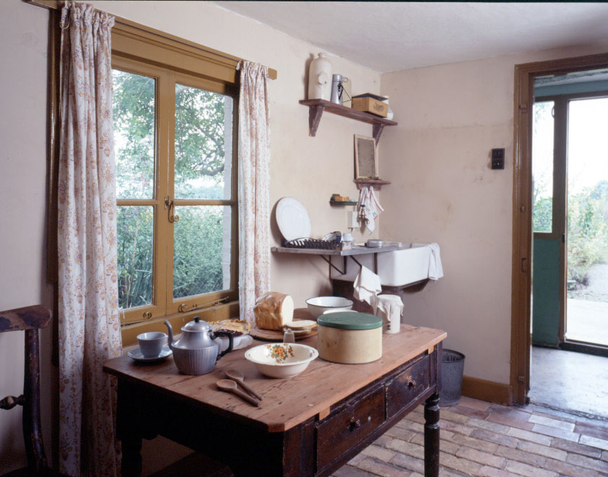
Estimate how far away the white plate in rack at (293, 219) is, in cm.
321.9
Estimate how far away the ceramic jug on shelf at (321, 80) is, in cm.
325.2
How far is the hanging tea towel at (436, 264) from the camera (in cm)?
376.0
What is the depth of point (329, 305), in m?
2.332
